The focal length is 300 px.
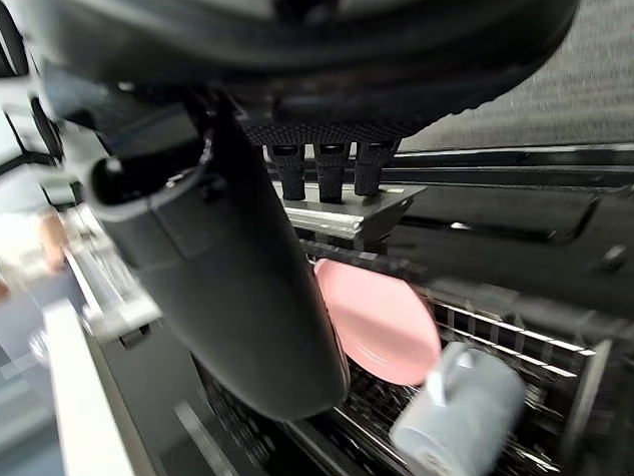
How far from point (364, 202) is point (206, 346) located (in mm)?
104

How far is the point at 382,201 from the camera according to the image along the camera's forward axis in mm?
147

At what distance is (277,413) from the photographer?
79mm

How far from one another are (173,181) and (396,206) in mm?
118

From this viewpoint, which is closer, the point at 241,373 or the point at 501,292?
the point at 241,373

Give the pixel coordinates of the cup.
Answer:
[457, 414]

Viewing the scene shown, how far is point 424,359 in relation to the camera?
31.6cm

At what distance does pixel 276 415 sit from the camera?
0.259ft

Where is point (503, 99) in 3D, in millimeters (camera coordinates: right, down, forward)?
(356, -264, 574)

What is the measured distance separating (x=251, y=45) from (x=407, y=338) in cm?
33.6

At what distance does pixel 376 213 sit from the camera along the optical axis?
142 mm

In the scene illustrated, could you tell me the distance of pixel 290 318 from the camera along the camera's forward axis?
0.212 feet

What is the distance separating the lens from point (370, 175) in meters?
0.134

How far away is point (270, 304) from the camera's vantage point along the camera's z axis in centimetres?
6.1

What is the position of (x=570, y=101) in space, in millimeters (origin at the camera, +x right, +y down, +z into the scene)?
(424, -228, 496)

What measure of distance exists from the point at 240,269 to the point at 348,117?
0.120 feet

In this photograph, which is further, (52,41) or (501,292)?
(501,292)

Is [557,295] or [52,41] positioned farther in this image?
[557,295]
